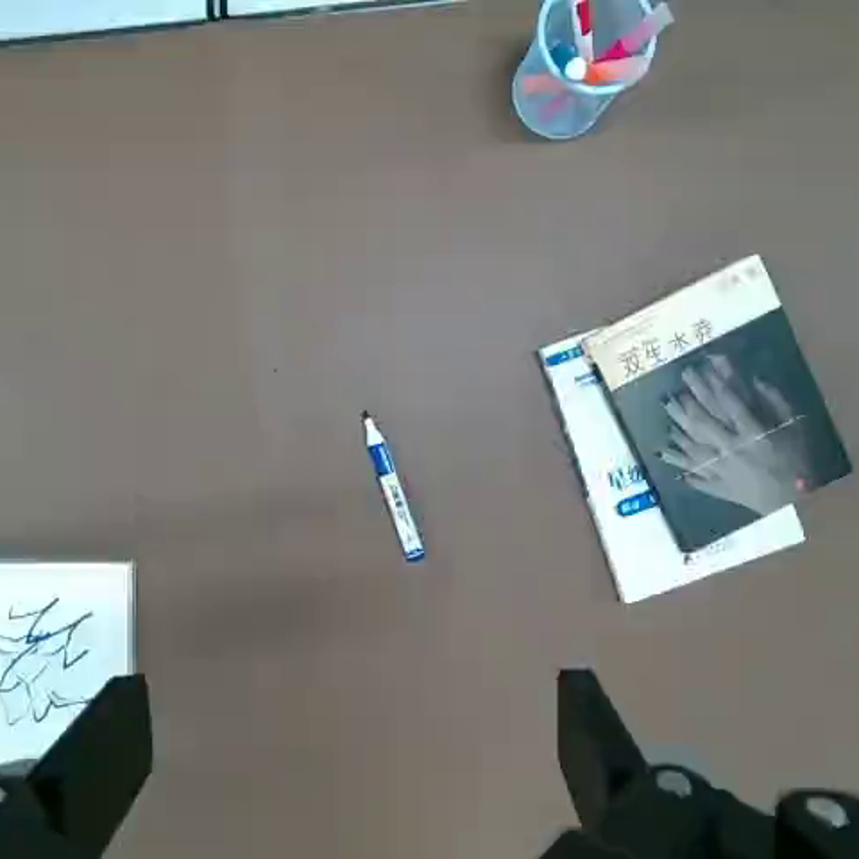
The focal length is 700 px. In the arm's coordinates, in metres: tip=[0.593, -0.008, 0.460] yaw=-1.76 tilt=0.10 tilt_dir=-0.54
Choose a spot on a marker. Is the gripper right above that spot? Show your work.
Marker: at (396, 487)
Where the gripper would land: (372, 485)
Error right in the image ≈ 0.021 m
Error up in the image ≈ -0.001 m
Image right, in the arm's axes = (cos(yaw), sin(yaw)) = (cos(-1.76), sin(-1.76)) = (-0.188, -0.982)
Image up, in the arm's axes = (-sin(yaw), cos(yaw)) = (0.982, -0.188)
Move = error right * image right + error up * image up = 0.021 * (-0.188, -0.982) + (-0.001) * (0.982, -0.188) = (-0.005, -0.020) m
Target = tip + move = (0.593, -0.008) + (-0.005, -0.020) = (0.588, -0.028) m
Distance to move = sqrt((-0.005)^2 + (-0.020)^2) = 0.021 m
Lined up (within 0.02 m)? 0.021 >= 0.02, so no
